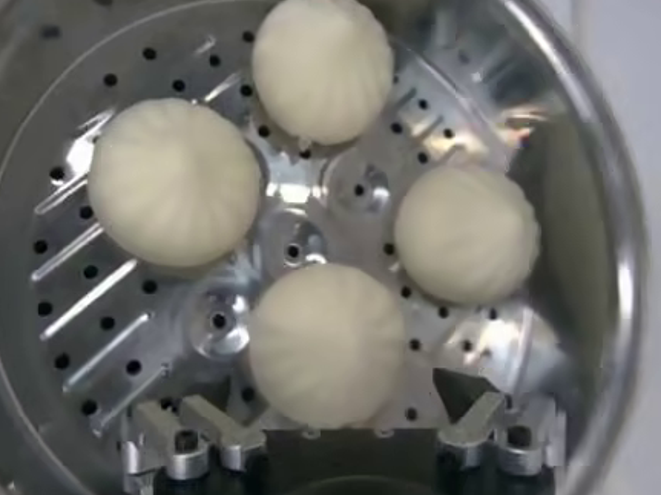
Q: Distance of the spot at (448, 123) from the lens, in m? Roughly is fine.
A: ~0.29 m
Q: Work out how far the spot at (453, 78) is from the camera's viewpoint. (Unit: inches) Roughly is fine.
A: ~11 in
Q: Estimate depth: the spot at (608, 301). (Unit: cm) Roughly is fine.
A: ~24 cm
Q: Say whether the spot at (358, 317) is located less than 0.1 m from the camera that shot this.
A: no
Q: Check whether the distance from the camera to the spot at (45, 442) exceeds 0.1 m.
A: yes
